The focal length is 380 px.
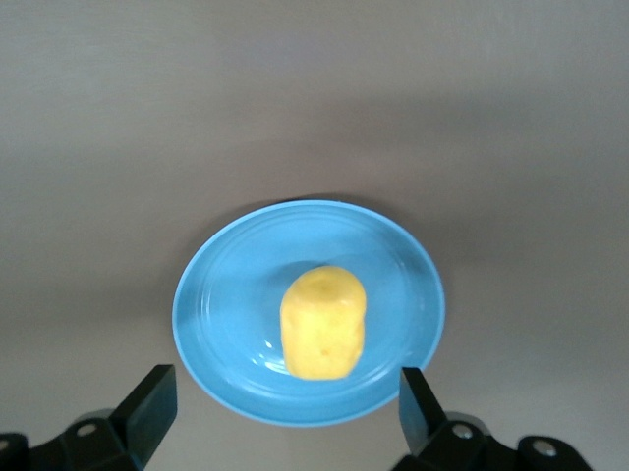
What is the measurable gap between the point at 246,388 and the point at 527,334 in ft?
0.804

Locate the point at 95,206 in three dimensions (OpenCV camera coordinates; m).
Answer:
(-0.152, -0.021, 0.259)

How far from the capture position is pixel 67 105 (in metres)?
0.234

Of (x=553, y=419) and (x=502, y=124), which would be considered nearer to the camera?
(x=502, y=124)

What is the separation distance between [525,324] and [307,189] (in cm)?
22.2

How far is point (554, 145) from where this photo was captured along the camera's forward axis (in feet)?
0.867

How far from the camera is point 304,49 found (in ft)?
0.757

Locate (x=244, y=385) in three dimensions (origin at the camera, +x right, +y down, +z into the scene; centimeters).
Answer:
(-6.0, 12.3, 31.5)

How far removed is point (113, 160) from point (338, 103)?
0.152 metres

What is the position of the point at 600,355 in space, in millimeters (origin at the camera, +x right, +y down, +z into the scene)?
(258, 108, 343)

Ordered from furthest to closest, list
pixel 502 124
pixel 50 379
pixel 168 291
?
pixel 50 379 > pixel 168 291 > pixel 502 124

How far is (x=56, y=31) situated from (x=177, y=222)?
130mm

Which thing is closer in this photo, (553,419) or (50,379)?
(50,379)

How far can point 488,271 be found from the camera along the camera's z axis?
300 mm

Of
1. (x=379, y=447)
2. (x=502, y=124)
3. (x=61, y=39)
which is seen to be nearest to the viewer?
(x=61, y=39)

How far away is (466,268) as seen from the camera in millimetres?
298

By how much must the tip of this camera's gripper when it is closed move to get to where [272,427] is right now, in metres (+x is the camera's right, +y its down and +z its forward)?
(-0.030, 0.116, 0.186)

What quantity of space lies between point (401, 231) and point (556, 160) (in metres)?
0.123

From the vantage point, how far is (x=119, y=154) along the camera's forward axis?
24.7 centimetres

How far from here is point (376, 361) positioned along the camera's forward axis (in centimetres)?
31.8

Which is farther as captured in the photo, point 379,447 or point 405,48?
point 379,447

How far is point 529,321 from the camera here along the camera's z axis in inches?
12.68

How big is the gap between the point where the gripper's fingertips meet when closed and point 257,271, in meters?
0.128

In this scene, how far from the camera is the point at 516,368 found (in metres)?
0.342

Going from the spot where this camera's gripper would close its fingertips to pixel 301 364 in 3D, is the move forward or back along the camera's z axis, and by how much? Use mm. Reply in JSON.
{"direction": "forward", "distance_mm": 97}

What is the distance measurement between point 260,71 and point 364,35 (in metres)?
0.066

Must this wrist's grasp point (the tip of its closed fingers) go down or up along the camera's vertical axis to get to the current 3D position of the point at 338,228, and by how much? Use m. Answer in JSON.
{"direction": "up", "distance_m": 0.066}
